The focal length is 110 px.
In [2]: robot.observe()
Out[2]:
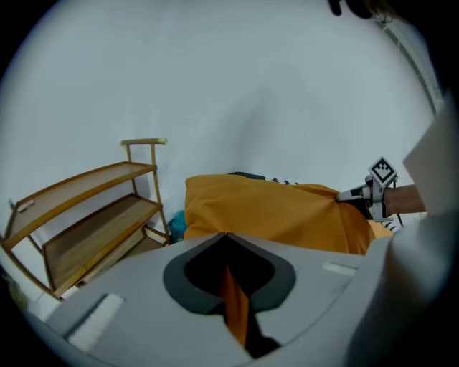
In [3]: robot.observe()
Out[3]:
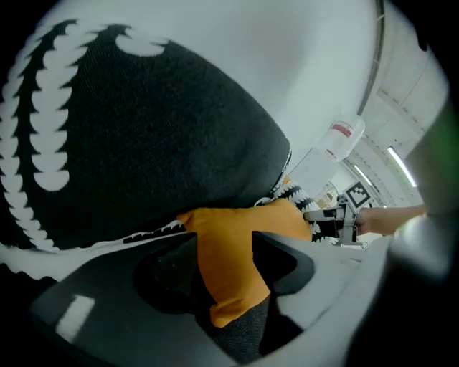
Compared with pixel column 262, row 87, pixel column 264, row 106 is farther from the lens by 2 inches.
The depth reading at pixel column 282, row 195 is 16 inches.
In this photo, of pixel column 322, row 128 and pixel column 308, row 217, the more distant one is pixel column 322, row 128.
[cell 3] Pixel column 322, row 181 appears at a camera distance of 32 inches.
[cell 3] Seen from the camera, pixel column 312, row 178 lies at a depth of 33 inches.
